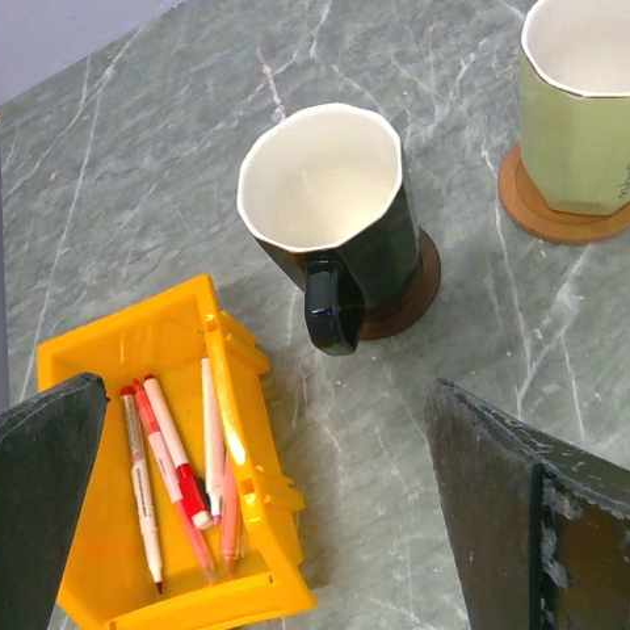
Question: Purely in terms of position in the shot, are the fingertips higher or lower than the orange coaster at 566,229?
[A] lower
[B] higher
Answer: [A]

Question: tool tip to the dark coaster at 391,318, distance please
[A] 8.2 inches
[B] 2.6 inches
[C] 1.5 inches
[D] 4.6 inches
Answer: [A]

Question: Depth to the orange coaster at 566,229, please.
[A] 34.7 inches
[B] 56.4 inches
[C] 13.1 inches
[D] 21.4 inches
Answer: [C]

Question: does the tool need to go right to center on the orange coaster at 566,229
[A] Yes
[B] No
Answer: [A]

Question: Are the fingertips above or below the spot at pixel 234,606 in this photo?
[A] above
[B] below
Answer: [A]

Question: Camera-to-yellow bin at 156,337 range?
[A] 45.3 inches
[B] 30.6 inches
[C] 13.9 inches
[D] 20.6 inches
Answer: [C]

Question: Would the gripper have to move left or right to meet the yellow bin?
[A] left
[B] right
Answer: [A]

